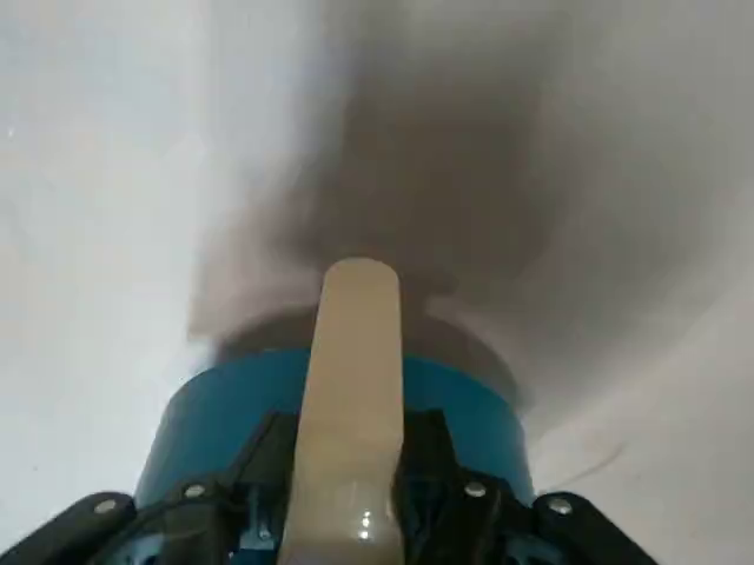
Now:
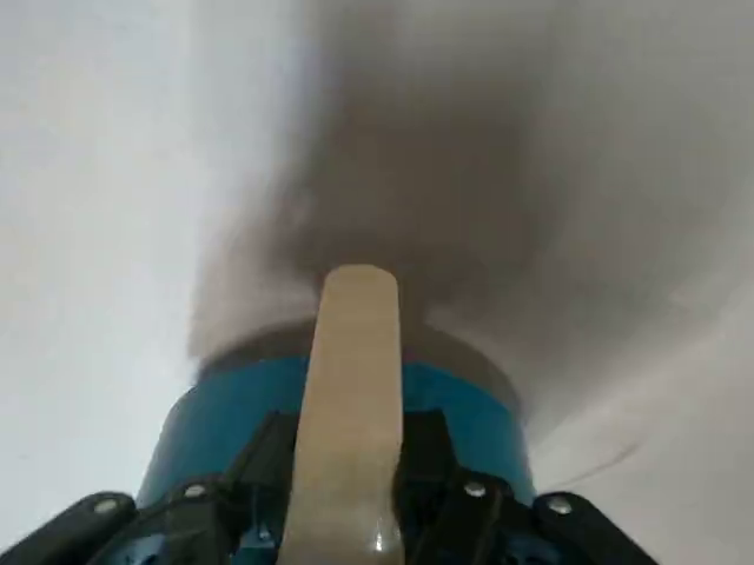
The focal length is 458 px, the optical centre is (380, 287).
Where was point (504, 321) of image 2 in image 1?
[505, 312]
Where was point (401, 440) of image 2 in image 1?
on the gripper
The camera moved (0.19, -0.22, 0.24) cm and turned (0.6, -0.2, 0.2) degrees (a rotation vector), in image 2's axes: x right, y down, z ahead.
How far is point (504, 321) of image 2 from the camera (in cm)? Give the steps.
Same point in image 1: (505, 312)
Lens distortion: small
Without the rotation = (505, 312) rotated by (-0.6, 0.2, -0.2) degrees = (507, 316)
Shift in y = 316 − 321 = -5 px, too small to triangulate
Depth by eye ≈ 24.2 cm
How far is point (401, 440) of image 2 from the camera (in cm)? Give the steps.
Same point in image 1: it moves with the camera, so can't triangulate
Depth by eye ≈ 11.9 cm
